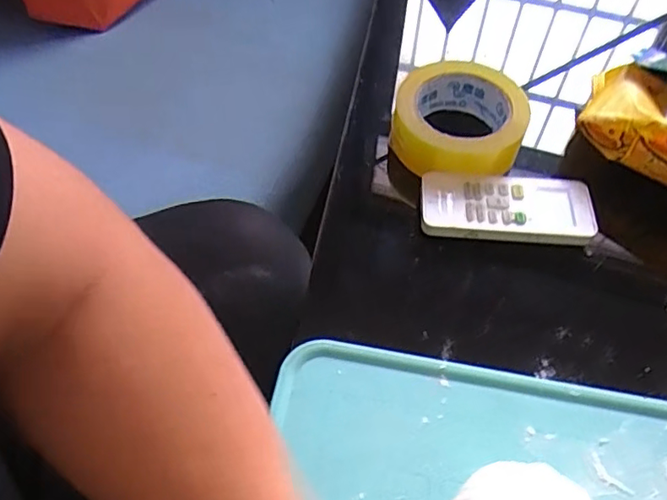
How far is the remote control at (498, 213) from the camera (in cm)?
45.1
